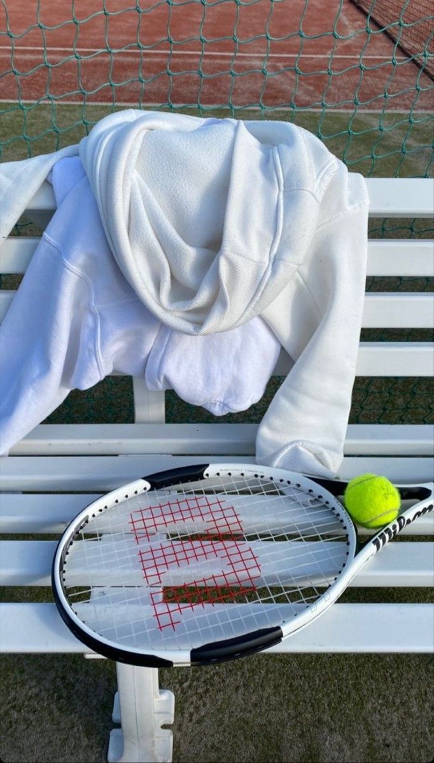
The real width of the tennis ball seen at [372, 500] is roughly 6.6 cm.
Measured across, the hoodie hood comes to 29.4 cm.
Measured across, the racket head comes to 23.1 cm.
Measured along its longest side, the racket head is about 36.2 cm.
